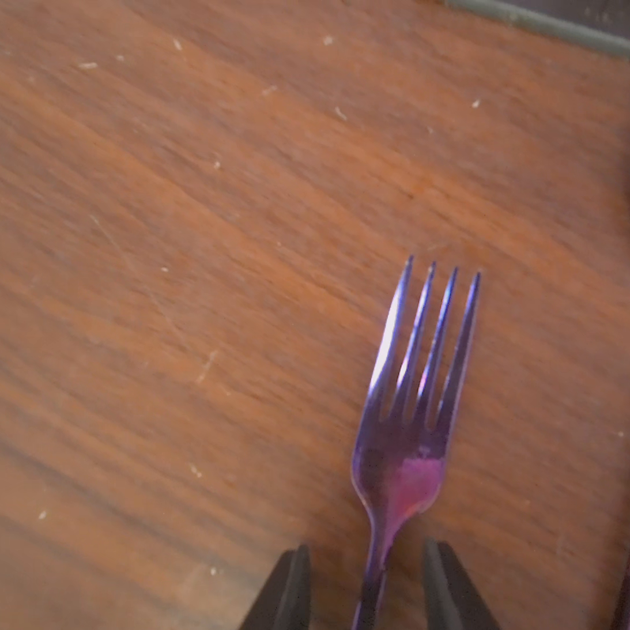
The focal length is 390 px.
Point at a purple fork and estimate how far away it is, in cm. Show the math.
Location: (400, 450)
Opposite edges: (352, 469), (440, 486)
Size in pixels = √((440 − 352)² + (486 − 469)²) = 90 px
Physical size ≈ 2.2 cm
Depth = focal length × physical size / size in pixels = 390 × 2.2 / 90 = 9.5 cm
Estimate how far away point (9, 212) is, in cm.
11.5
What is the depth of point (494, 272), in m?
0.104
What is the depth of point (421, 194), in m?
0.108
